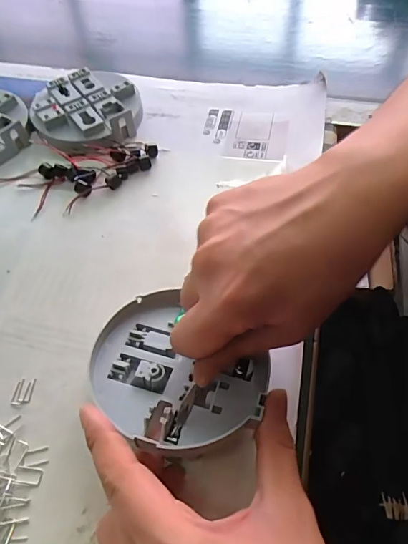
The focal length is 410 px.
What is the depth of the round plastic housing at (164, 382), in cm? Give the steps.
Opposite edges: (112, 316), (259, 421)
Actual span ≈ 10.5 cm
Span in pixels = √((259 − 112)² + (421 − 316)²) = 181 px
Depth = focal length × actual span / span in pixels = 410 × 10.5 / 181 = 23.8 cm
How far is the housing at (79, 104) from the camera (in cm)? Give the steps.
Opposite edges: (29, 109), (143, 109)
Actual span ≈ 10.7 cm
Span in pixels = 143 − 29 = 114 px
Depth = focal length × actual span / span in pixels = 410 × 10.7 / 114 = 38.5 cm
